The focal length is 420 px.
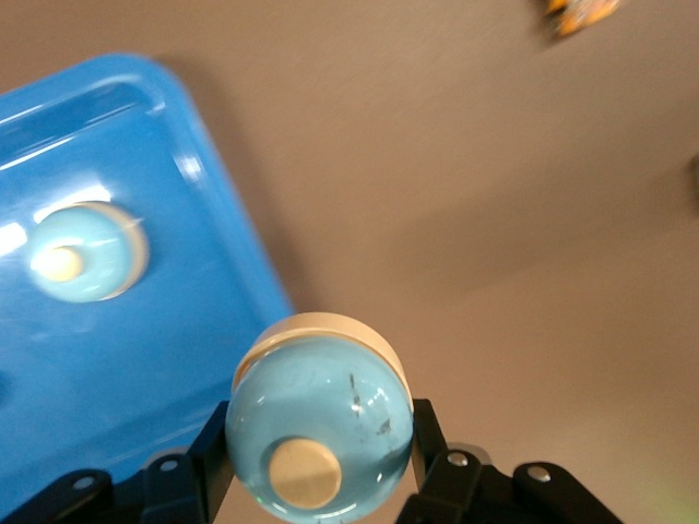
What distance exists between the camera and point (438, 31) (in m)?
0.269

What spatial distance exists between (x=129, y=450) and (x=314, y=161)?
25.2 cm

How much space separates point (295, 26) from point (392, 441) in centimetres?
24.6

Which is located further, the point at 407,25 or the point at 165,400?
the point at 165,400

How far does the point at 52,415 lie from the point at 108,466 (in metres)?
0.055

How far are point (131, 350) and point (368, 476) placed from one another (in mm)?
239

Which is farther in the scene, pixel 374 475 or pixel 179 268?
pixel 179 268

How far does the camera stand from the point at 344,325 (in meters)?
0.138

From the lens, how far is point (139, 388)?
0.988ft

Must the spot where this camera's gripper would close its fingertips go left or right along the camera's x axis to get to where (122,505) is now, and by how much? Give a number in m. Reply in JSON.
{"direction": "left", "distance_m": 0.046}

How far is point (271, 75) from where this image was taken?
0.868 feet

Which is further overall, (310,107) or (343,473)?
(310,107)

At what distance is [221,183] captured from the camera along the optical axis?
24.5 cm

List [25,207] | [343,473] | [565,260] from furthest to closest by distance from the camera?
[565,260] > [25,207] > [343,473]

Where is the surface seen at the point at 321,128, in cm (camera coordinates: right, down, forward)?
(-2.0, -8.9, 27.6)

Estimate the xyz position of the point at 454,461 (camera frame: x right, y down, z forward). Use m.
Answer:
(0.027, 0.052, 0.111)

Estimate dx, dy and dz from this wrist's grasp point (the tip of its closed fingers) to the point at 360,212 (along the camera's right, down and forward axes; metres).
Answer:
(0.017, -0.095, 0.128)

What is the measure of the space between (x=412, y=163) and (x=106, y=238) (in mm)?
198

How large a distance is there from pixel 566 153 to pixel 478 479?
0.264 metres

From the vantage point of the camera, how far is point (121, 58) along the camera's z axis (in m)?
0.223

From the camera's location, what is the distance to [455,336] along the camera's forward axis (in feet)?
1.064

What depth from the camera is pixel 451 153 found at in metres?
0.290

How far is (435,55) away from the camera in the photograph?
27.3 cm

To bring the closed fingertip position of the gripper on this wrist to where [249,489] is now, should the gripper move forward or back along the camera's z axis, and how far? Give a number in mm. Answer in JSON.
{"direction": "back", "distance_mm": 41}

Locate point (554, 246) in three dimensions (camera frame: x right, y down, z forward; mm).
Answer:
(152, -13, 316)

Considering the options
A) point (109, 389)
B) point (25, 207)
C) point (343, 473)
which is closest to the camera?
point (343, 473)

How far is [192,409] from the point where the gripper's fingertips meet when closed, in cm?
18.7
